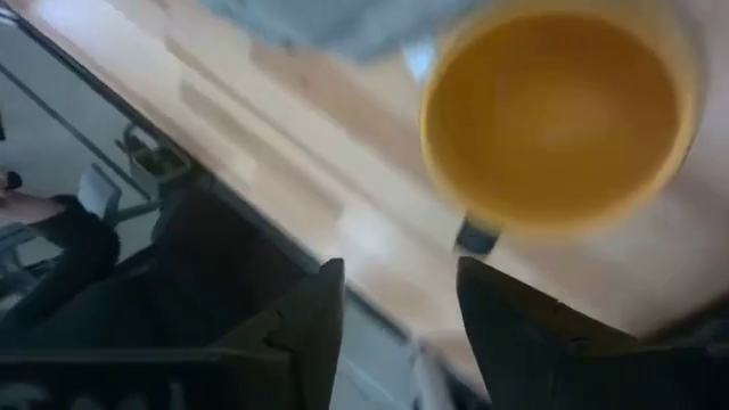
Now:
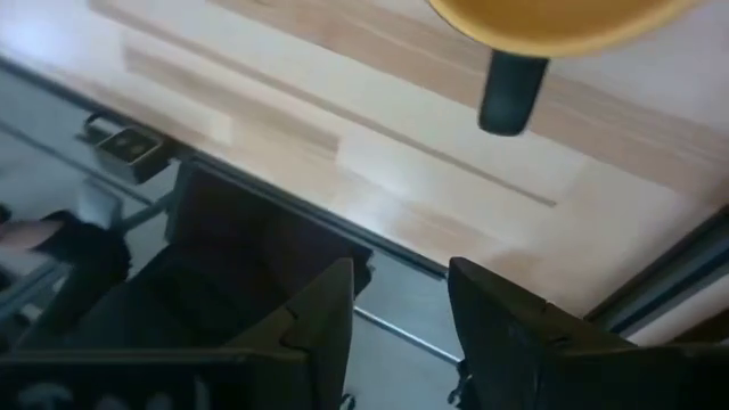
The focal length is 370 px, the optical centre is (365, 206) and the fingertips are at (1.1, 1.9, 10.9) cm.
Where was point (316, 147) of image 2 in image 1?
[323, 206]
